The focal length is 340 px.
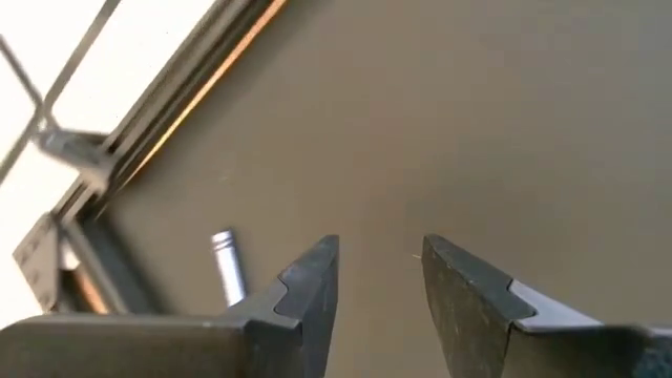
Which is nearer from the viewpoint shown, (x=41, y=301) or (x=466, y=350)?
(x=466, y=350)

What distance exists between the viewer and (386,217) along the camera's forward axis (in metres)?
0.20

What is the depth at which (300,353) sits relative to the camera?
0.06 meters

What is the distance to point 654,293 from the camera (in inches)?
6.13

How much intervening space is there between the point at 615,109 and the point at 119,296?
1.081ft

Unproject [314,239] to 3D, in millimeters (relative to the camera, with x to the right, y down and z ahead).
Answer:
(-15, 30, 212)

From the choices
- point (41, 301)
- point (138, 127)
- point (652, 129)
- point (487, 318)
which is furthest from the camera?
point (41, 301)

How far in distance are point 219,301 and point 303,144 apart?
12.8 centimetres

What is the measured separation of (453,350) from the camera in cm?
8.0

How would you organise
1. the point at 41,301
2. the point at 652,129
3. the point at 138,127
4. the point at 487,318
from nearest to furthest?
1. the point at 487,318
2. the point at 652,129
3. the point at 138,127
4. the point at 41,301

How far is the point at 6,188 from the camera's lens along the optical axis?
1.019 feet

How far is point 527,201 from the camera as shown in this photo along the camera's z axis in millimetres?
171

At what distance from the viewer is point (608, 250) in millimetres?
161

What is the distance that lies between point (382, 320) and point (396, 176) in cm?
8.5

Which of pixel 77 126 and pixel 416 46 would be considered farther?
pixel 77 126

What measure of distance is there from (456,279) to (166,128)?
0.23 metres

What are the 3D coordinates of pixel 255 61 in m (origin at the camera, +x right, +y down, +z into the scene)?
(-0.053, -0.084, 0.217)

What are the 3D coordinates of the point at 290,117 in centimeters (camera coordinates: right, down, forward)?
(-3.0, -4.7, 21.1)

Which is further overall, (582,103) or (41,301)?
(41,301)

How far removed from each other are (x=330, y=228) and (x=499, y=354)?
0.15 metres

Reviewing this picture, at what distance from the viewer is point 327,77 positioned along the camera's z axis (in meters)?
0.20

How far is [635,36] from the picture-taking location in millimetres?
152

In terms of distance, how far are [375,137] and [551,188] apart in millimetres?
94
